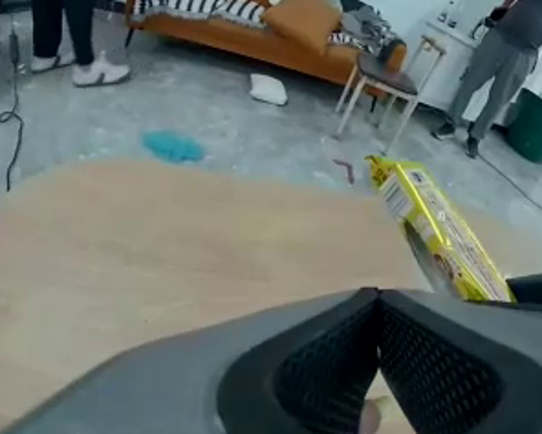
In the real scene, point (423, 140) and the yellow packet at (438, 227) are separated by 1.89 meters, point to point.
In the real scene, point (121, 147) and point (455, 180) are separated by 1.72 meters, point to point.
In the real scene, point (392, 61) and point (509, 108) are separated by 2.11 meters, point to point.
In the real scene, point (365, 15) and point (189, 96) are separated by 1.40 meters, point to point.
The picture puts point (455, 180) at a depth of 1.44 meters.
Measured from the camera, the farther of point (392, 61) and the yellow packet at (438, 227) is point (392, 61).
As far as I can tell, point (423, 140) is 1.70 meters from the camera.
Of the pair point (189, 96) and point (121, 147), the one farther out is point (189, 96).
